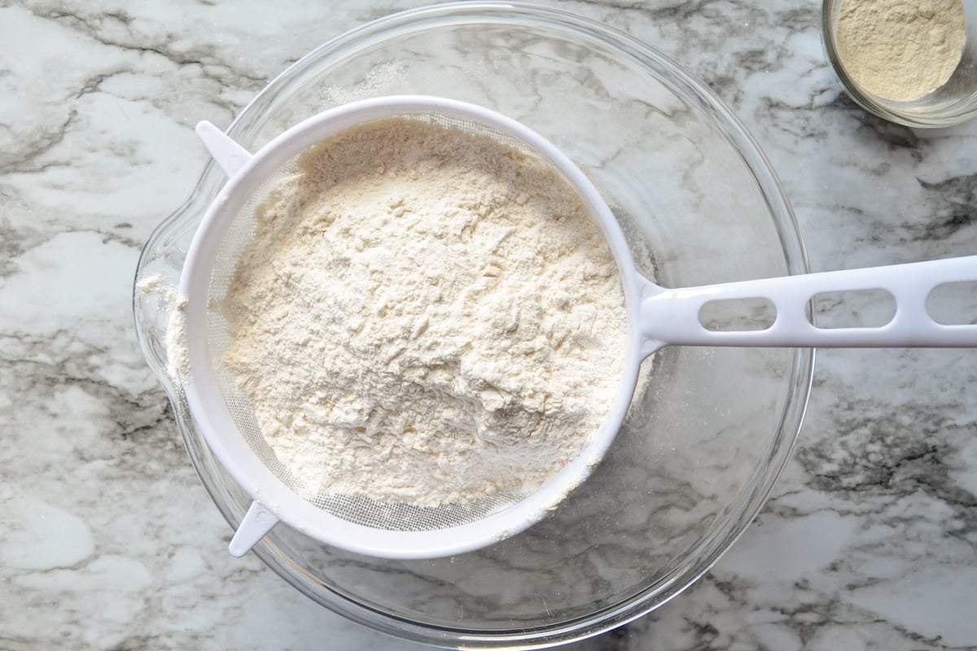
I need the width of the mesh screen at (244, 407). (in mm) 162
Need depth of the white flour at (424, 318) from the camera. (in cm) 39
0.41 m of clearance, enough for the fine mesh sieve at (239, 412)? Yes
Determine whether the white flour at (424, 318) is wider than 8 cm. Yes
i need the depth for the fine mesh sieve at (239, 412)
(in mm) 429
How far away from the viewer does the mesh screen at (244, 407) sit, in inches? 17
